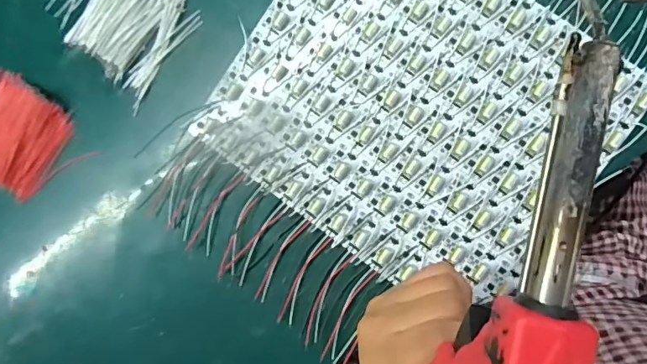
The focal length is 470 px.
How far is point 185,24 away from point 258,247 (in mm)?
199

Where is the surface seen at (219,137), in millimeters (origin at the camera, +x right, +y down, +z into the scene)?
(-84, -39, 409)

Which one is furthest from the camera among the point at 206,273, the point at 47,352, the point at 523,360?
the point at 47,352

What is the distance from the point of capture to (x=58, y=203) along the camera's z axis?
466 millimetres

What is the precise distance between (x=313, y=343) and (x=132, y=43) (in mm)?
293

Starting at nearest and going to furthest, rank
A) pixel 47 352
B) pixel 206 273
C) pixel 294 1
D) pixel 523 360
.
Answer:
pixel 523 360 < pixel 294 1 < pixel 206 273 < pixel 47 352

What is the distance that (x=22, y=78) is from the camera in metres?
0.452

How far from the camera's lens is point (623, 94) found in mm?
317

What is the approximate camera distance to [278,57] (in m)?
0.390

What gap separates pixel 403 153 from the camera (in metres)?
0.367

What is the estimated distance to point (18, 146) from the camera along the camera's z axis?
0.450 metres

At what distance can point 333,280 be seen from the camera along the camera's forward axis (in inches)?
15.28

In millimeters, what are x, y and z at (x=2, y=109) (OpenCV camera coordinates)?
(-268, -64, 444)

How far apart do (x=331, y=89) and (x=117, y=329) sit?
28.6 centimetres

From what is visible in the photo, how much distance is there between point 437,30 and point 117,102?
28.0 cm

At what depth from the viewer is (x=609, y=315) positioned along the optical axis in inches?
12.27

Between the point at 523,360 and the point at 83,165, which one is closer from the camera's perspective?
the point at 523,360

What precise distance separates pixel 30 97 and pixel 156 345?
0.780ft

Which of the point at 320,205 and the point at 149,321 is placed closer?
the point at 320,205

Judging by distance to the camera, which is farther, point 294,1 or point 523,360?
point 294,1

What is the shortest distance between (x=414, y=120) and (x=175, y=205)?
0.715 feet

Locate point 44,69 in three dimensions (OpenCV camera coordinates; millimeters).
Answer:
(-246, -104, 460)

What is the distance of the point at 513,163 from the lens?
13.51 inches
